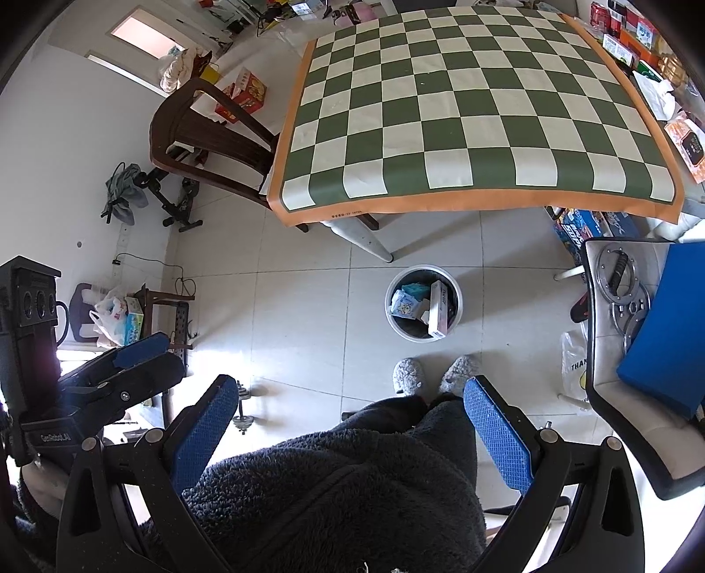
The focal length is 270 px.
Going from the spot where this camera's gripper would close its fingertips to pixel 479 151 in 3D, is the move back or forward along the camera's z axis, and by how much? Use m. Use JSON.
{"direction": "forward", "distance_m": 0.228}

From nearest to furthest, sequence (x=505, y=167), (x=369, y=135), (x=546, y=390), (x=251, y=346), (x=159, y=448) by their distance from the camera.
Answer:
(x=159, y=448), (x=505, y=167), (x=369, y=135), (x=546, y=390), (x=251, y=346)

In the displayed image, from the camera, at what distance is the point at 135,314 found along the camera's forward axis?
1296 mm

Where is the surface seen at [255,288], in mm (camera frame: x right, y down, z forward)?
(-544, -64, 1495)

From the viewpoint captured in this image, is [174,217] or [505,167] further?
[174,217]

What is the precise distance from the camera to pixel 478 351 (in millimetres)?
976

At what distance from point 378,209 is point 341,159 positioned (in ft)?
0.391

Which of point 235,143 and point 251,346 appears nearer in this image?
point 235,143

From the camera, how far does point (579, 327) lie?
79.6cm

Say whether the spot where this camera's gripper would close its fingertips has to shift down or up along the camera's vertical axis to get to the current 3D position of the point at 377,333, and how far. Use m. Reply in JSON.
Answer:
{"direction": "down", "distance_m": 0.107}

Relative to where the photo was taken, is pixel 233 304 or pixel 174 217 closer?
pixel 233 304

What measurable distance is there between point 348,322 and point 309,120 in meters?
0.879

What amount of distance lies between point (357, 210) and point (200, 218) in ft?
6.132

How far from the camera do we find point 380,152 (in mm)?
433

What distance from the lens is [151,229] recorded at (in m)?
1.721

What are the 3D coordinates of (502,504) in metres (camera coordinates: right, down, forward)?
(0.686, 0.921, 0.809)

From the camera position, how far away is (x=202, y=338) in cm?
167.9

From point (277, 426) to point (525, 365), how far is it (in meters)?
1.256

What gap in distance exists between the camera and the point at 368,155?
44.2cm

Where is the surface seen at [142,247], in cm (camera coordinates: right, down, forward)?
(-165.1, -41.1, 166.0)

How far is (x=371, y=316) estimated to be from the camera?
1184 mm

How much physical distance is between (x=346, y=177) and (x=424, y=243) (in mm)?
737

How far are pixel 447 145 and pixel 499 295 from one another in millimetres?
764

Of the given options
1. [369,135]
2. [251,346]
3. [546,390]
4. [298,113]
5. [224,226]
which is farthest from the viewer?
[224,226]

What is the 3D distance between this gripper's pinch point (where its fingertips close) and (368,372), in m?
1.072

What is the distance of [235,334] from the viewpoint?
1.532 metres

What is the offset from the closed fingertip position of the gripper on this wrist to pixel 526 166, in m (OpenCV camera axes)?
(0.279, -0.247, 0.195)
